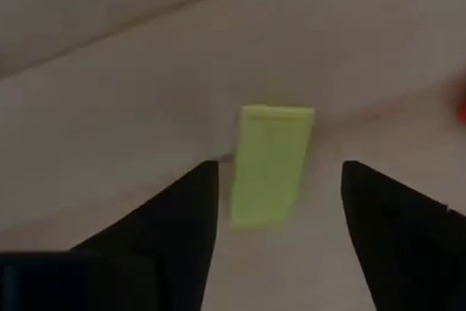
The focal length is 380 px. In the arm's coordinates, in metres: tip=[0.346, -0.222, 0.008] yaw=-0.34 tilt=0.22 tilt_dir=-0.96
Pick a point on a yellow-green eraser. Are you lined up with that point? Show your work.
Yellow-green eraser: pixel (275, 127)
Spot straight below the gripper: (274, 153)
Gap right in the picture ≈ 0.000 m
Gap up in the picture ≈ 0.009 m
Picture right, in the arm's axes = (cos(yaw), sin(yaw)) = (cos(-0.34), sin(-0.34)) = (0.943, -0.333)
Picture up, in the arm's axes = (-sin(yaw), cos(yaw)) = (0.333, 0.943)
Move = gap right * picture right + gap up * picture up = 0.000 * (0.943, -0.333) + 0.009 * (0.333, 0.943) = (0.003, 0.008) m
New position = tip + move = (0.346, -0.222) + (0.003, 0.008) = (0.349, -0.214) m
Length of the move = sqrt(0.003^2 + 0.008^2) = 0.009 m
Lined up (within 0.02 m)? 0.009 < 0.02, so yes
